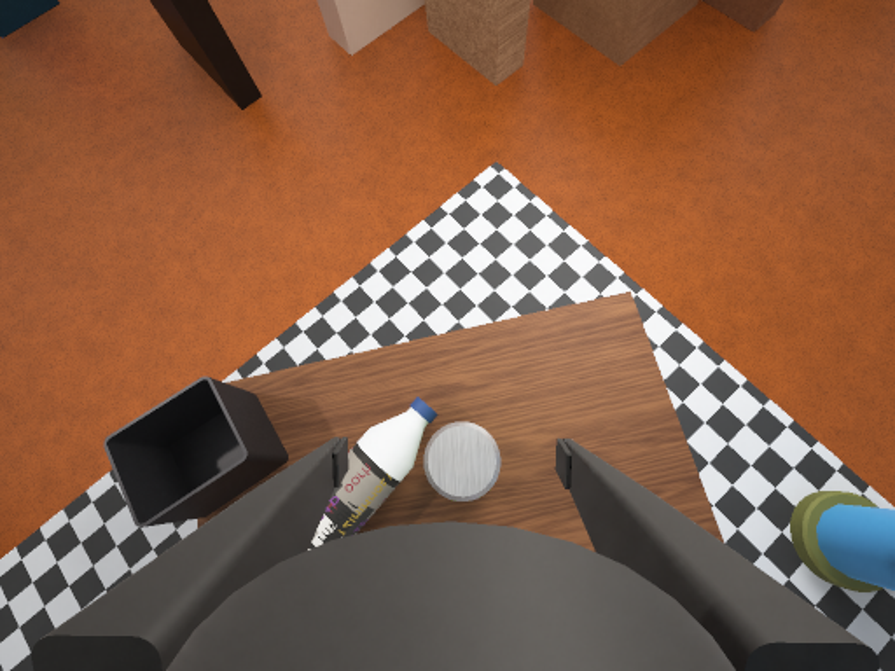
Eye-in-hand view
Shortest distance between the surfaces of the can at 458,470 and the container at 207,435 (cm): 16.9
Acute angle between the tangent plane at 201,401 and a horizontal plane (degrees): 90
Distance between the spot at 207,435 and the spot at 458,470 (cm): 32.4
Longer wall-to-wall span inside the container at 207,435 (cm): 11.0
